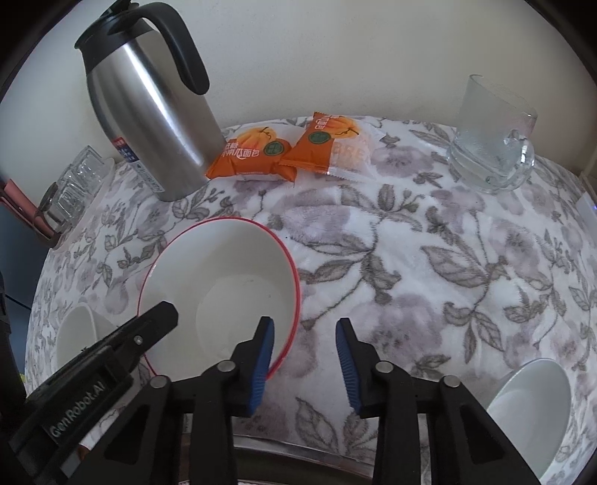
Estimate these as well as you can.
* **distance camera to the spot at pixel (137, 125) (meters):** 0.157
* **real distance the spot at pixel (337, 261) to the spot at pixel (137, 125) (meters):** 0.243
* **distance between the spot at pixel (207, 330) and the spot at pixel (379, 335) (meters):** 0.137
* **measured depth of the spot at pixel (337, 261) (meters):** 0.180
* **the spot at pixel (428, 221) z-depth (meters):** 0.179
